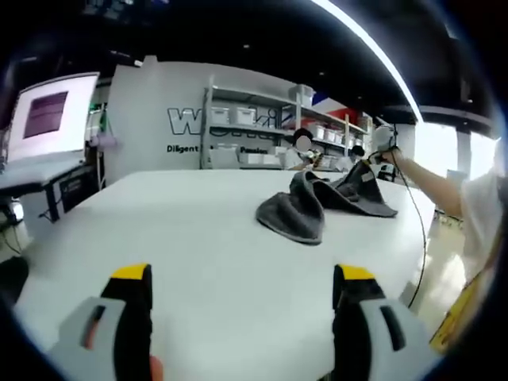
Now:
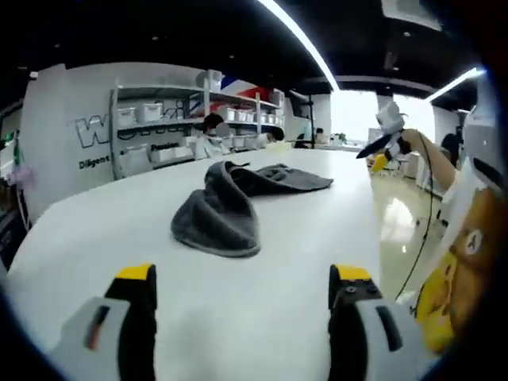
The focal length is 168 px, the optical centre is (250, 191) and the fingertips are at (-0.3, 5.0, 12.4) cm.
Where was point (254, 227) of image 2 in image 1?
[320, 227]
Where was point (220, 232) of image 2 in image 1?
[294, 223]
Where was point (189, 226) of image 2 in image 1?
[271, 213]
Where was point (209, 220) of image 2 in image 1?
[289, 212]
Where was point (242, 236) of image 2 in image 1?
[309, 230]
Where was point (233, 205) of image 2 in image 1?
[309, 208]
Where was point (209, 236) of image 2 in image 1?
[285, 224]
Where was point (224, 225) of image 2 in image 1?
[298, 219]
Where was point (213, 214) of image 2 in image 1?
[292, 210]
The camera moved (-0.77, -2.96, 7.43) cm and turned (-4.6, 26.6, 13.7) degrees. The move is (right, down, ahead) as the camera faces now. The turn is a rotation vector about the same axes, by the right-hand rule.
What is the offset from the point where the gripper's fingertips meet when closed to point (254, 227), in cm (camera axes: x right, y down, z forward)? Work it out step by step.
Same point in image 1: (320, 227)
Lens distortion: small
Corrected for the turn = (320, 227) rotated by (4.6, -26.6, -13.7) degrees = (243, 204)
Disparity in y = 204 − 227 = -23 px
Pixels from centre = 204 − 191 = 13 px
Depth = (focal length × move down − pixels from centre × move ahead) / disparity = (168 × (-2.96) − 13 × 7.43) / (-23) = (-497.28 − 96.59) / (-23) = -593.87 / (-23) = 25.8 cm
Right of the camera ≈ 0.6 cm
Down from the camera ≈ 5.7 cm
From the fingertips = (right, down, depth) − fingertips = (0.6, 5.7, 25.8) − (-0.3, 5.0, 12.4) = (0.9, 0.7, 13.4) cm
If I closed now, would that point be between the fingertips? no
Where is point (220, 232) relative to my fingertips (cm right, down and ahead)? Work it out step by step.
Same point in image 1: (294, 223)
Lens distortion: small
Corrected for the turn = (294, 223) rotated by (4.6, -26.6, -13.7) degrees = (220, 207)
Disparity in y = 207 − 232 = -25 px
Pixels from centre = 207 − 191 = 16 px
Depth = (focal length × move down − pixels from centre × move ahead) / disparity = (168 × (-2.96) − 16 × 7.43) / (-25) = (-497.28 − 118.88) / (-25) = -616.16 / (-25) = 24.6 cm
Right of the camera ≈ -4.7 cm
Down from the camera ≈ 6.2 cm
From the fingertips = (right, down, depth) − fingertips = (-4.7, 6.2, 24.6) − (-0.3, 5.0, 12.4) = (-4.4, 1.2, 12.2) cm
If I closed now, would that point be between the fingertips? no
